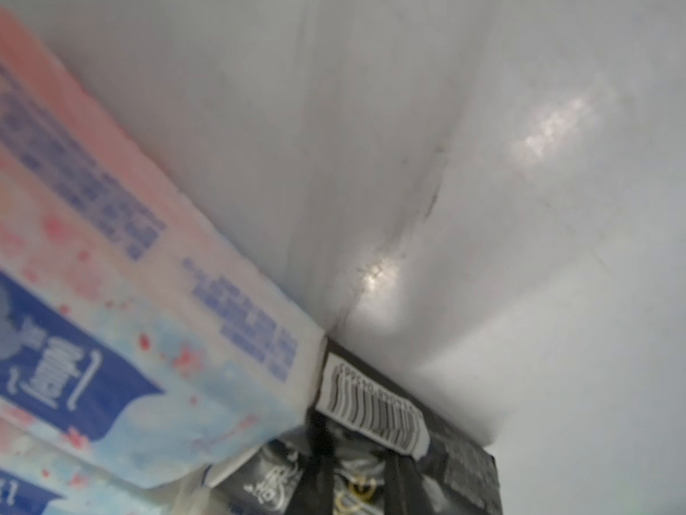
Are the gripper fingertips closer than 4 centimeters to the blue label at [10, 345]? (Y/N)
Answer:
N
